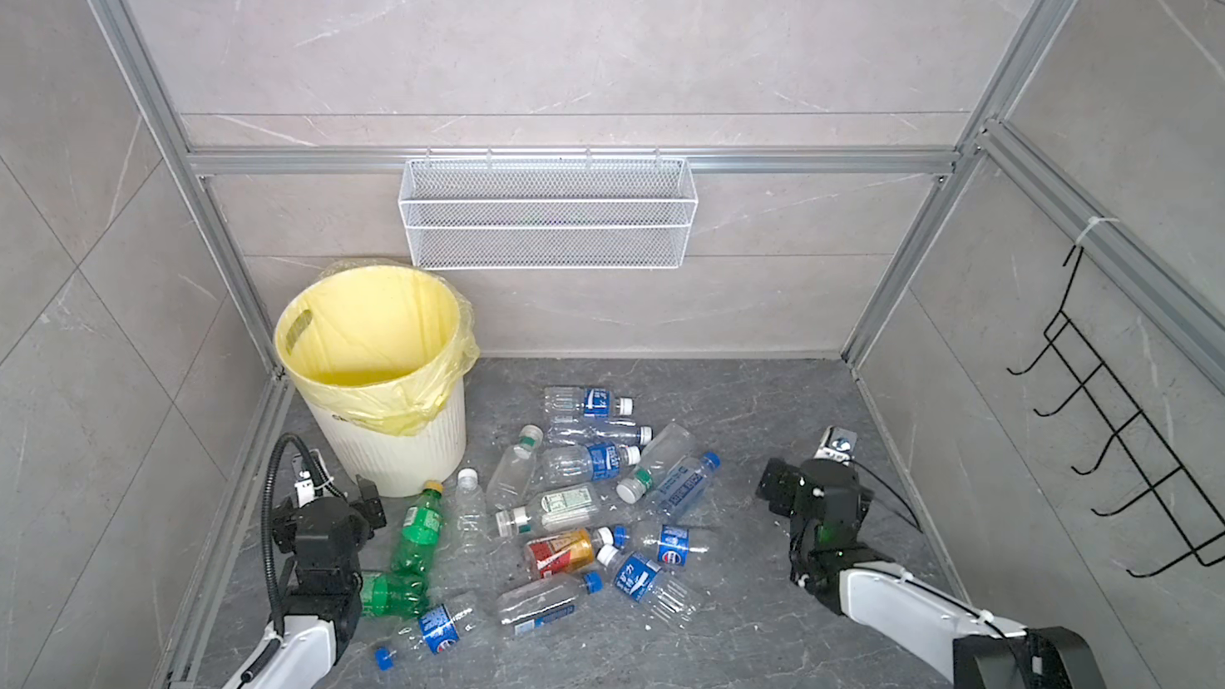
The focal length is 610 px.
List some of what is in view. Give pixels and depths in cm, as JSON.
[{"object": "Pepsi bottle blue cap", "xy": [438, 628], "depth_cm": 82.7}, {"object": "black wire hook rack", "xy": [1211, 541], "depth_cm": 59.1}, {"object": "slim clear bottle white cap", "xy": [473, 537], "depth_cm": 97.3}, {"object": "yellow plastic bin liner", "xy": [386, 346], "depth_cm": 103.3}, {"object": "Pocari Sweat clear bottle", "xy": [573, 463], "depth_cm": 105.4}, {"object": "white wire mesh basket", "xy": [595, 228], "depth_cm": 95.2}]
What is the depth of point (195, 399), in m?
0.99
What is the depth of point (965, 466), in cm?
98.1
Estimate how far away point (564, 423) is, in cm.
107.4
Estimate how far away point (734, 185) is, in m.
0.99
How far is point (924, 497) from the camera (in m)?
1.08
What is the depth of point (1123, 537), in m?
0.71
